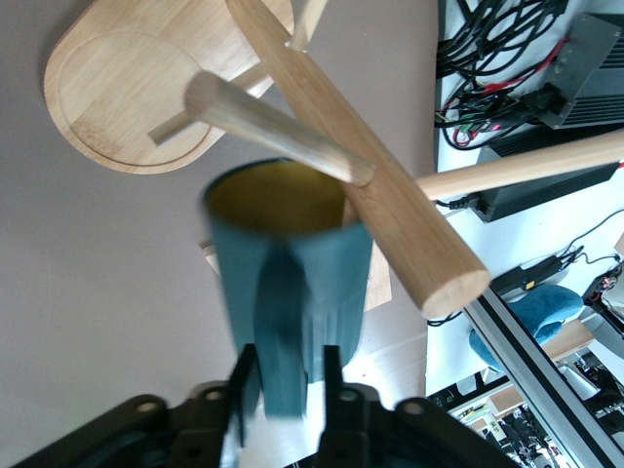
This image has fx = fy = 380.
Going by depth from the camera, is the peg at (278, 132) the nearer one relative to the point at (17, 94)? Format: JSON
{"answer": true}
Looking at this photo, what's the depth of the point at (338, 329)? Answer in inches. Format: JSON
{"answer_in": 6.0}
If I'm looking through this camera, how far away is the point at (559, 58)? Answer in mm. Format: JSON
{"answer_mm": 455}
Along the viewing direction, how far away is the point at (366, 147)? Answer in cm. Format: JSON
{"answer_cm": 14.5}
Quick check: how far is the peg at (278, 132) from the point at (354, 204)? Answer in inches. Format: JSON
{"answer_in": 2.1}
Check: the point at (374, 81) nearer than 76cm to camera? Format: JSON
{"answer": true}
